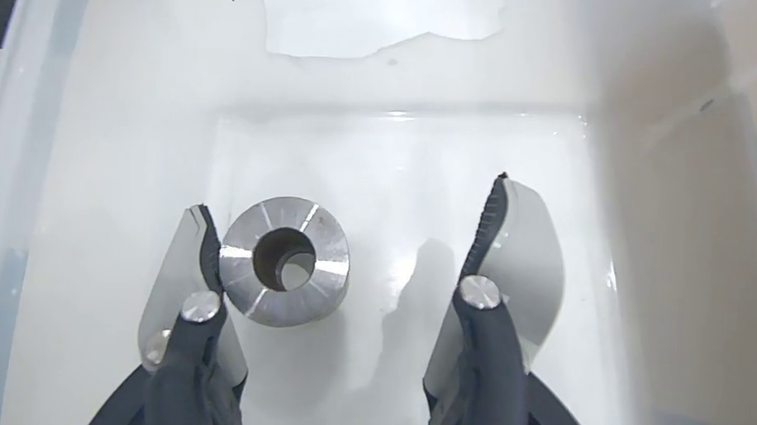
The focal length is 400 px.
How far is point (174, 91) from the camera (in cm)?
16.2
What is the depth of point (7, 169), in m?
0.077
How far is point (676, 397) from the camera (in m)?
0.126
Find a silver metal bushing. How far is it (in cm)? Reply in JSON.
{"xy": [285, 253], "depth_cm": 12.4}
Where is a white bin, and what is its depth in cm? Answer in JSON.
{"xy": [685, 74], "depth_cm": 12.5}
